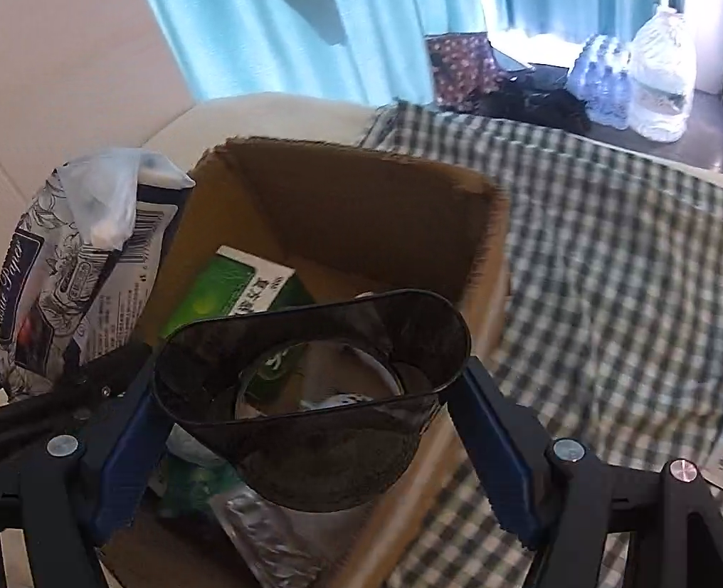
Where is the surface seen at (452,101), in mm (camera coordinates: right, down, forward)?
(330, -657, 1398)

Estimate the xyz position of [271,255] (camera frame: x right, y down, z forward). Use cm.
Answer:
(-8.4, -3.6, 40.4)

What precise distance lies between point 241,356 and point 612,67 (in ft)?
5.320

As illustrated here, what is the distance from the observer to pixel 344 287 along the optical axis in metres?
0.383

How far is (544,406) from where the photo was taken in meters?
0.289

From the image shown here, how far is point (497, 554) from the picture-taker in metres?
0.245

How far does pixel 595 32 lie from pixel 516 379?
1.988 metres

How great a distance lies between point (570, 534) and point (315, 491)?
0.075m

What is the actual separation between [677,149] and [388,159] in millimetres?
1501

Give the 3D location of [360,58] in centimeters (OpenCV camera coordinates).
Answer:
(0.8, -61.1, 103.1)

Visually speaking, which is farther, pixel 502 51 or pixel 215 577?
pixel 502 51

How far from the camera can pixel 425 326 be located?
112mm

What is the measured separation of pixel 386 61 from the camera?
3.748 ft

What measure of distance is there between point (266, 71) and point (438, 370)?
0.911 meters

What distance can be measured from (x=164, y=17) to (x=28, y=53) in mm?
334

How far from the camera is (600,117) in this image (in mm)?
1314

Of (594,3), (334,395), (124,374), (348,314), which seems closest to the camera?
(348,314)

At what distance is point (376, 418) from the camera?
90 mm

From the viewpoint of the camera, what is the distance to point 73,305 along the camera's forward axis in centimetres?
13.7

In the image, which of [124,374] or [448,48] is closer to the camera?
[124,374]

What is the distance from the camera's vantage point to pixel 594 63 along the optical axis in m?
1.230

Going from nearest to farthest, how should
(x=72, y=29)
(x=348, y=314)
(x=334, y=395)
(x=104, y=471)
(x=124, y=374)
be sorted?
(x=104, y=471)
(x=348, y=314)
(x=124, y=374)
(x=334, y=395)
(x=72, y=29)

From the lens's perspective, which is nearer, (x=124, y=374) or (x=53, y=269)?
(x=53, y=269)
